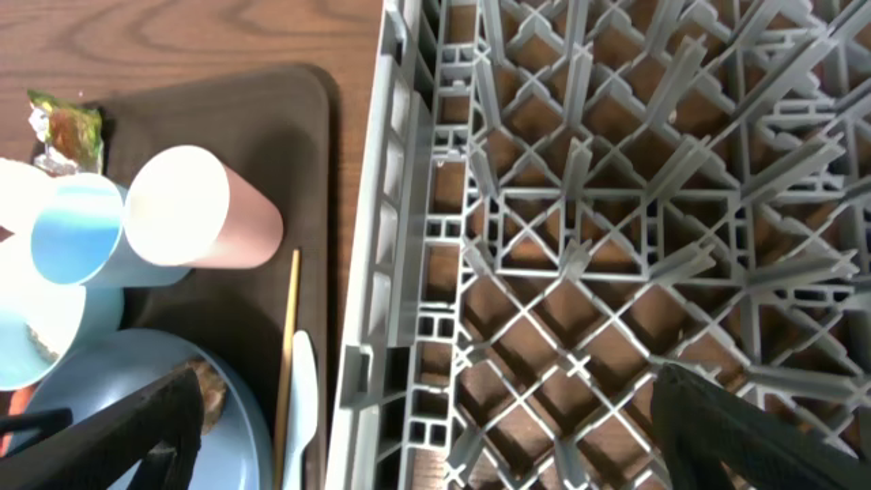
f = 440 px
1. How far does the pink cup at 200,219 sit from the gripper fingertips, in m? Leave out the unit.
0.280
